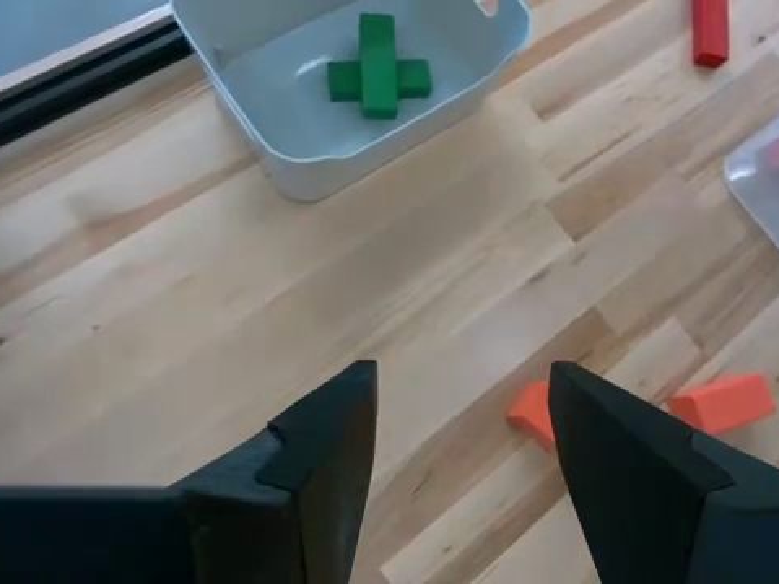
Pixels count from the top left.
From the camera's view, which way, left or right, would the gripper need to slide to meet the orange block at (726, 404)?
right

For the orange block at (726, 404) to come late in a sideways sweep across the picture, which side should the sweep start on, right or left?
left

